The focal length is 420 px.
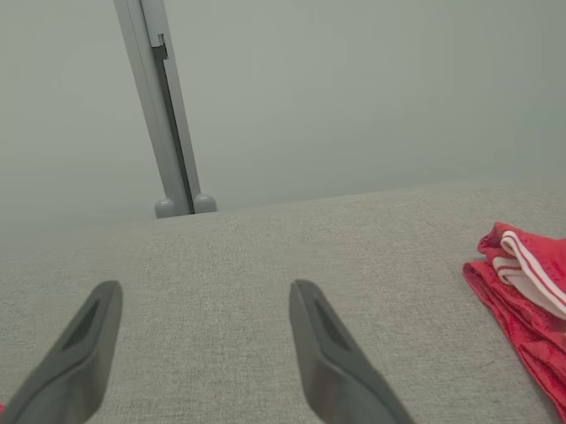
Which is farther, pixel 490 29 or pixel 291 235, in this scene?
pixel 490 29

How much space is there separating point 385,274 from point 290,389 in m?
0.118

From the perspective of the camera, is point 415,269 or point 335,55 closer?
point 415,269

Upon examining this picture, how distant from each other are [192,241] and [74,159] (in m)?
0.457

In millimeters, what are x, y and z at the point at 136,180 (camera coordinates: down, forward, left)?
(-60, 730, 265)

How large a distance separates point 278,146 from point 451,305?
1.638 ft

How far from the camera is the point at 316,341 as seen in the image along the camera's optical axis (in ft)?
0.278

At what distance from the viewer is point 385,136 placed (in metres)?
0.737

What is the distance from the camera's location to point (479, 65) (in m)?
0.698

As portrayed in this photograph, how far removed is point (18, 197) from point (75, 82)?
0.256 m

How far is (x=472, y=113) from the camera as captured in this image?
733mm

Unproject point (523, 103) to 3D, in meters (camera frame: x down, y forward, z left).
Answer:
(-0.164, 0.732, -0.360)

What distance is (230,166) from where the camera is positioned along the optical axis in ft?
2.410

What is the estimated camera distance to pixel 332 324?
0.091 meters

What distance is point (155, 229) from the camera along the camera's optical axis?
0.393 meters

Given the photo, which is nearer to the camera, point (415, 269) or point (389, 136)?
point (415, 269)

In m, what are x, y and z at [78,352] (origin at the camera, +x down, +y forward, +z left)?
(0.027, 0.072, 0.039)

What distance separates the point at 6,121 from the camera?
2.127ft

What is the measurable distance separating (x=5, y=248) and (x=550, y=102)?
0.799 m

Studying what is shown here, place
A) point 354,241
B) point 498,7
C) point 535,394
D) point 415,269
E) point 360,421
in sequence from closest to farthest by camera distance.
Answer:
1. point 360,421
2. point 535,394
3. point 415,269
4. point 354,241
5. point 498,7

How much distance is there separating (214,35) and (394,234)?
0.440 metres

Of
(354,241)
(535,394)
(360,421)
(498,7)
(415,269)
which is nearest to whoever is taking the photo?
(360,421)

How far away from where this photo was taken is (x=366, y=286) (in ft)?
0.947
